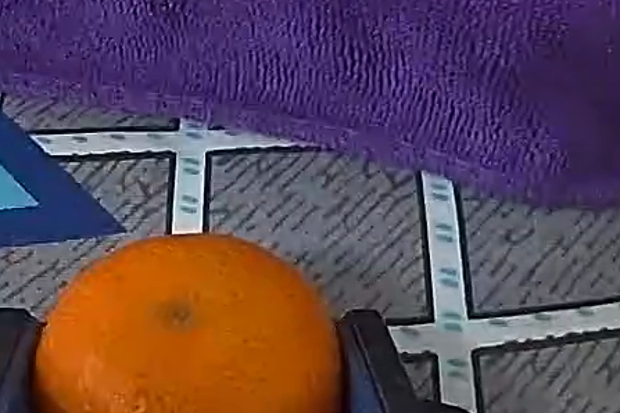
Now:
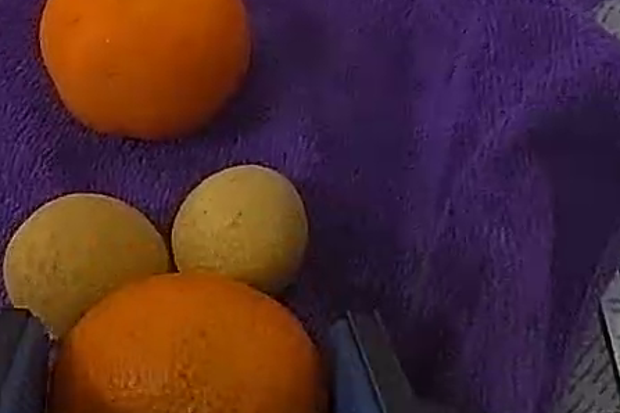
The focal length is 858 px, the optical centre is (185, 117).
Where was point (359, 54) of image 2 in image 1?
out of view
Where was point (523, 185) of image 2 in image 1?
out of view
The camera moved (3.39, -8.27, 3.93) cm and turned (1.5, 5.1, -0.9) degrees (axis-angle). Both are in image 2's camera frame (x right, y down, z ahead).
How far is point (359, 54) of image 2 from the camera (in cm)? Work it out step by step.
In image 1: out of view, so can't triangulate
Estimated depth ≈ 18.4 cm
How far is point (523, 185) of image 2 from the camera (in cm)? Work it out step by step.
In image 1: out of view, so can't triangulate
Estimated depth ≈ 12.4 cm
